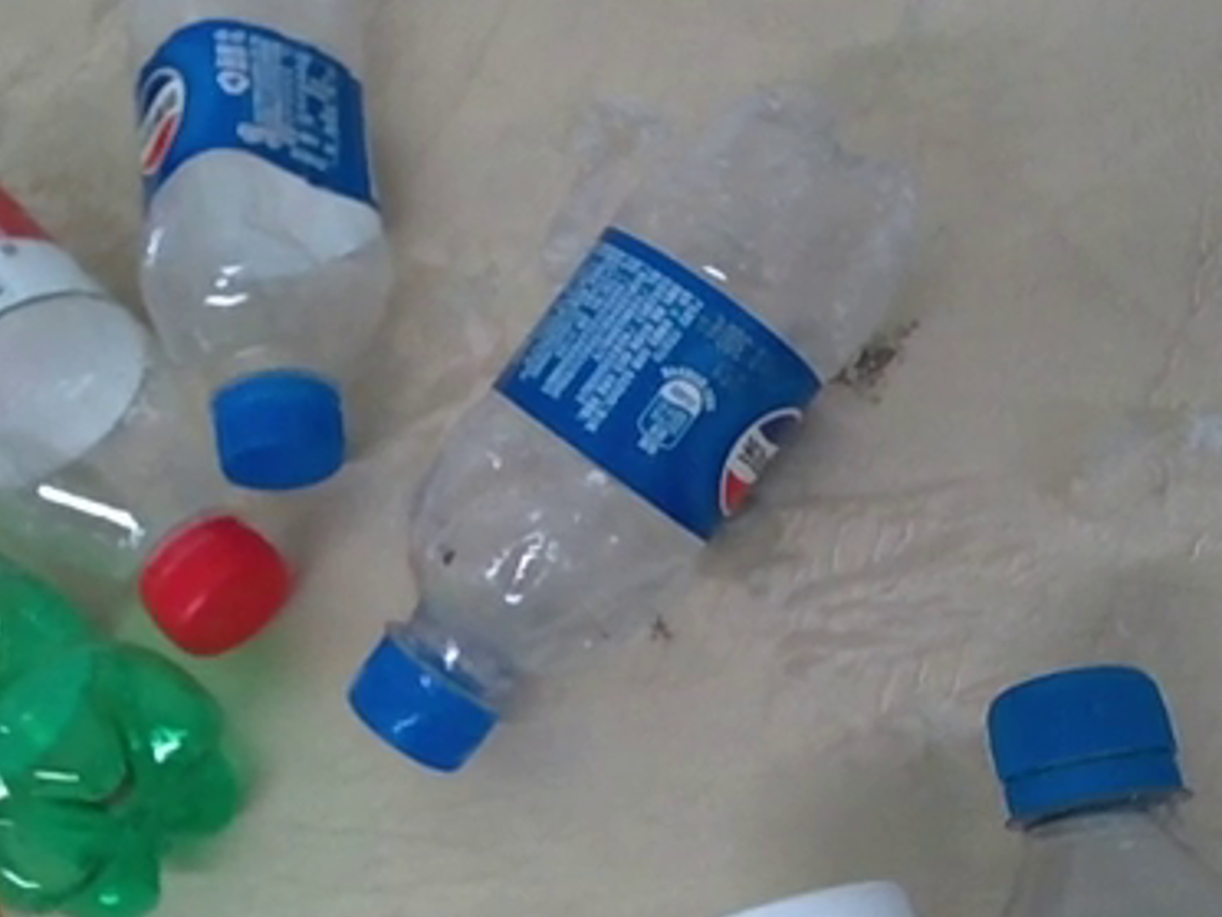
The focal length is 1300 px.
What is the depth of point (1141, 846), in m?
0.206
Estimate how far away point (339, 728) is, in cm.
31.1
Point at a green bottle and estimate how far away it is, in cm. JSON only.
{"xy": [60, 754], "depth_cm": 27.4}
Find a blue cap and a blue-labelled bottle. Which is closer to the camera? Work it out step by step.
Blue cap: pixel (1085, 737), depth ≈ 21.4 cm
Blue-labelled bottle: pixel (740, 284), depth ≈ 25.0 cm
Depths: 21.4 < 25.0
Answer: blue cap
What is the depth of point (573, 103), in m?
0.349
